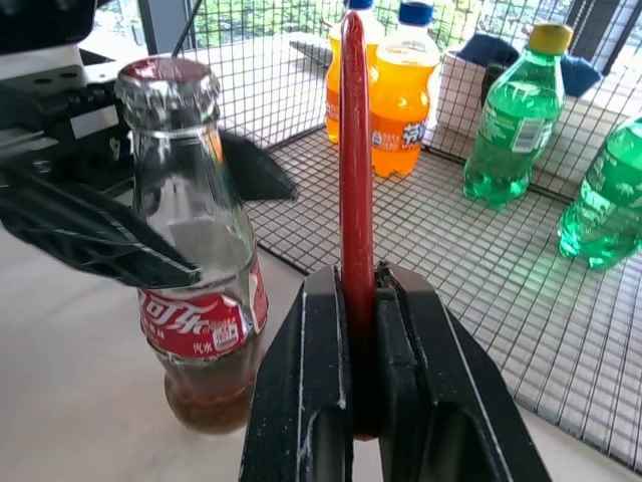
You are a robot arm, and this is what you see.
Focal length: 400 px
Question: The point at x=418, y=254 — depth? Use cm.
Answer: 33.0

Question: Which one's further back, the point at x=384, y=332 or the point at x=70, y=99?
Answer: point at x=70, y=99

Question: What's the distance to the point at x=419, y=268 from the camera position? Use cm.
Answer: 31.9

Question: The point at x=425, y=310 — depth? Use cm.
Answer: 7.1

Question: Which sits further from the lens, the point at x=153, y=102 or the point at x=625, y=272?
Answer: point at x=625, y=272

